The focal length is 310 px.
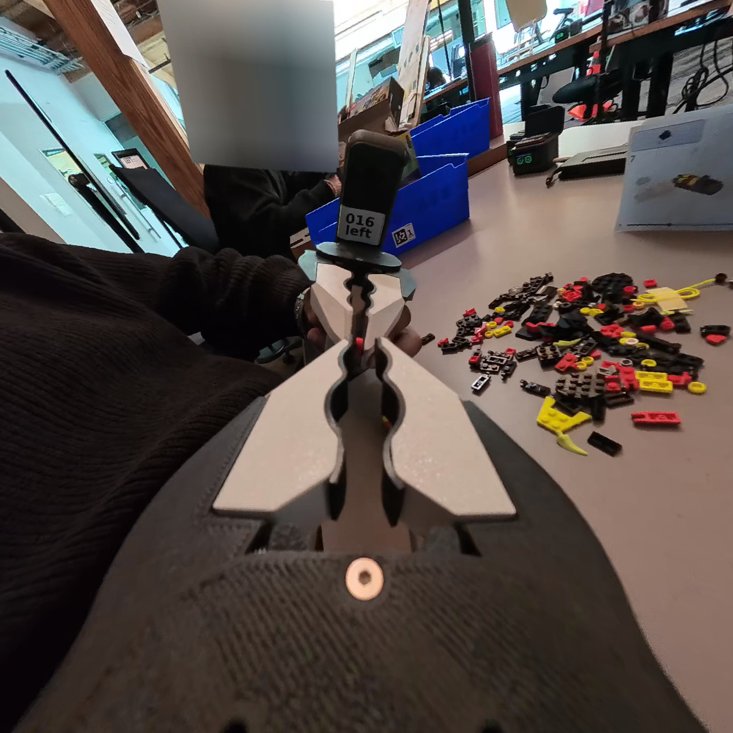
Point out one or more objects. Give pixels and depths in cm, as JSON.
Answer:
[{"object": "grey table", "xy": [632, 512], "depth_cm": 17.0}, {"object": "yellow wedge plate", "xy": [559, 416], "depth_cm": 22.1}, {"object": "instruction sheet", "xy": [674, 178], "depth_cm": 30.7}, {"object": "blue bin", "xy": [428, 198], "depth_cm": 52.6}, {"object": "black brick", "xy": [603, 443], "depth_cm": 19.9}]

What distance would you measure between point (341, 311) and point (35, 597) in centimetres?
19.1

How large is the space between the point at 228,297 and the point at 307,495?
1.253 feet

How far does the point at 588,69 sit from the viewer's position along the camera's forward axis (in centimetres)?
242.1

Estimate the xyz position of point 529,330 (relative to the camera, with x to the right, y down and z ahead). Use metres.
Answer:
(0.156, -0.035, 0.295)

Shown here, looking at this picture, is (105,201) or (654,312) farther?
(105,201)

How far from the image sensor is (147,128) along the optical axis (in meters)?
1.451

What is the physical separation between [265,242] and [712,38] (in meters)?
1.974

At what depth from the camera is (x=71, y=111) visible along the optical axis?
3852 mm

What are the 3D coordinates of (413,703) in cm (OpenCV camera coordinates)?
(0.6, 4.2, 3.8)

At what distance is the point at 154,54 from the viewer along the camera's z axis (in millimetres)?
4330

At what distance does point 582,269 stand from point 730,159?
13.3 centimetres

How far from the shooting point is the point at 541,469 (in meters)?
0.073

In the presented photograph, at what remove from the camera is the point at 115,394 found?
24.3cm

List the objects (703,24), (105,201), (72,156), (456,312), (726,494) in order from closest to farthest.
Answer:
(726,494) < (456,312) < (72,156) < (105,201) < (703,24)

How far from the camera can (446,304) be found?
0.394m

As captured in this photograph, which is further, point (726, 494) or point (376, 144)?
point (376, 144)

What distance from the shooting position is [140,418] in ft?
0.792
